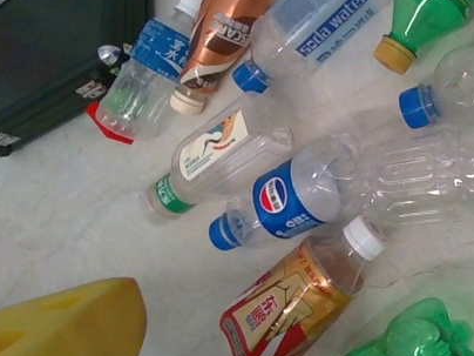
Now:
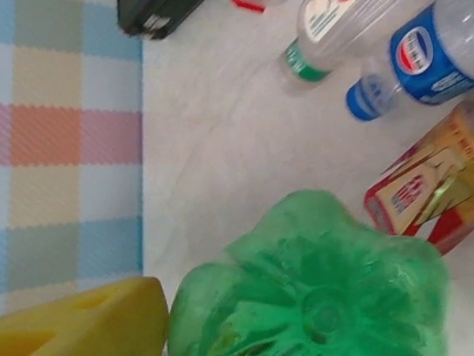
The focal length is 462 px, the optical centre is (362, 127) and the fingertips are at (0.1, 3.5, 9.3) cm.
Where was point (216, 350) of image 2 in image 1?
out of view
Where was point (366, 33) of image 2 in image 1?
[234, 176]
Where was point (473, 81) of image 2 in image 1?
[317, 221]
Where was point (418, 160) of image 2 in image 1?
[270, 284]
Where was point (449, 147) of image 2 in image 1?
[297, 273]
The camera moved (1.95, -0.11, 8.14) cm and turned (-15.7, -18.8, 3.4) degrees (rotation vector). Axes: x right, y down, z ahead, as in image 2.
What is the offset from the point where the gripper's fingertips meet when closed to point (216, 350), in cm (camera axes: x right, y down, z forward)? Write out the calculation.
Match in image 1: out of view, so can't triangulate
Depth ≈ 10.4 cm
Right of the camera = (x − centre x) × depth ÷ focal length = (216 − 362) × 10.4 ÷ 462 = -3.3 cm
Down from the camera = (y − centre y) × depth ÷ focal length = (350 − 127) × 10.4 ÷ 462 = 5.0 cm
From the fingertips = (right, down, depth) − fingertips = (-3.3, 5.0, 10.4) − (0.1, 3.5, 9.3) = (-3.4, 1.5, 1.1) cm
Between the fingers? no
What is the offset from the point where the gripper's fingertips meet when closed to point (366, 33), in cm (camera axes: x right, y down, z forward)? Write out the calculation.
Match in image 1: (234, 176)
Lens distortion: small
Without the rotation = (234, 176) rotated by (15.7, 18.8, -3.4) degrees = (388, 51)
Shift in x = 388 − 366 = 22 px
Pixels from centre = 388 − 362 = 26 px
Depth = (focal length × move right − pixels from centre × move ahead) ÷ shift = (462 × 1.95 − 26 × 8.14) ÷ 22 = (900.9 − 211.64) ÷ 22 = 689.26 ÷ 22 = 31.3 cm
Right of the camera = (x − centre x) × depth ÷ focal length = (366 − 362) × 31.3 ÷ 462 = 0.3 cm
Down from the camera = (y − centre y) × depth ÷ focal length = (33 − 127) × 31.3 ÷ 462 = -6.4 cm
From the fingertips = (right, down, depth) − fingertips = (0.3, -6.4, 31.3) − (0.1, 3.5, 9.3) = (0.2, -9.9, 22.0) cm
Between the fingers? no
